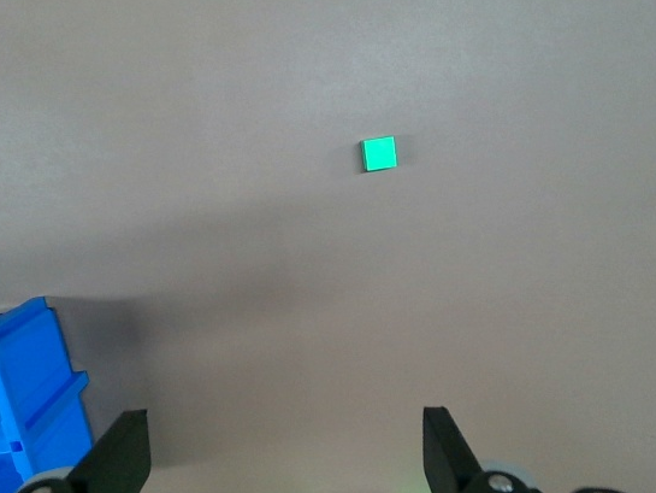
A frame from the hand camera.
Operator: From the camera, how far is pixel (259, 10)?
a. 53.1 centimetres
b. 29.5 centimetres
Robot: a.
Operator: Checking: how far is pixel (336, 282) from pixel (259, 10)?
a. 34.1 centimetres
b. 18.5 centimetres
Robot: a.
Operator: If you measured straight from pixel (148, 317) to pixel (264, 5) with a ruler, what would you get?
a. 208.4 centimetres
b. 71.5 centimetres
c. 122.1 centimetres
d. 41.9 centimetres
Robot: d.
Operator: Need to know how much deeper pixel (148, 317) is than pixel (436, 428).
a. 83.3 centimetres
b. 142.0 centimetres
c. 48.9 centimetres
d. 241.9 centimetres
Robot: c.
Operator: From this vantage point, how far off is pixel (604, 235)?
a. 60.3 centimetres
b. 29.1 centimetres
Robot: a.
